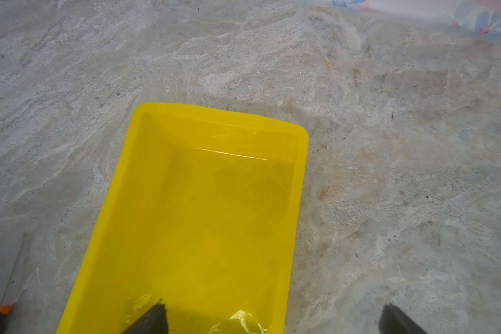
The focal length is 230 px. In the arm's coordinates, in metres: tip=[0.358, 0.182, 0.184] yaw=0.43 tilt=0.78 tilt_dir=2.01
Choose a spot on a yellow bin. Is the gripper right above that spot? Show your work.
Yellow bin: pixel (206, 213)
Where the gripper would land: (274, 291)
Offset right in the picture ≈ -0.082 m
Offset up in the picture ≈ 0.076 m
Picture right, in the arm's axes = (cos(yaw), sin(yaw)) = (cos(0.43), sin(0.43)) = (0.909, 0.417)
Picture up, in the arm's axes = (-sin(yaw), cos(yaw)) = (-0.417, 0.909)
Move = offset right × picture right + offset up × picture up = -0.082 × (0.909, 0.417) + 0.076 × (-0.417, 0.909) = (-0.106, 0.035) m
New position = tip + move = (0.358, 0.182) + (-0.106, 0.035) = (0.252, 0.217) m
Length of the move = √((-0.106)² + 0.035²) = 0.112 m
Lined up (within 0.02 m)? 0.112 ≥ 0.02, so no
